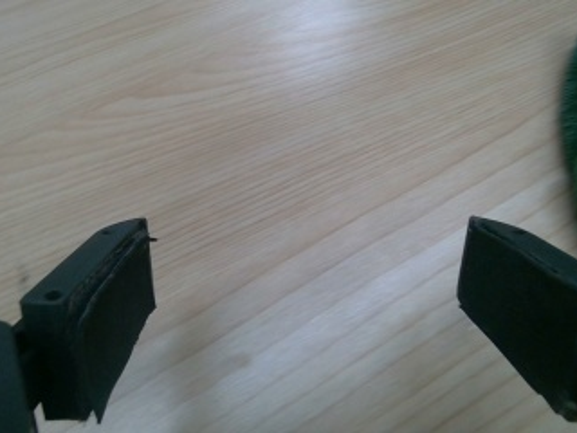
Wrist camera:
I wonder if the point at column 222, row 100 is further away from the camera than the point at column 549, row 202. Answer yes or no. Yes.
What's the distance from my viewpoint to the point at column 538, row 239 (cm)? 8.5 cm.
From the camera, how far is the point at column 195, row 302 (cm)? 12.6 cm.
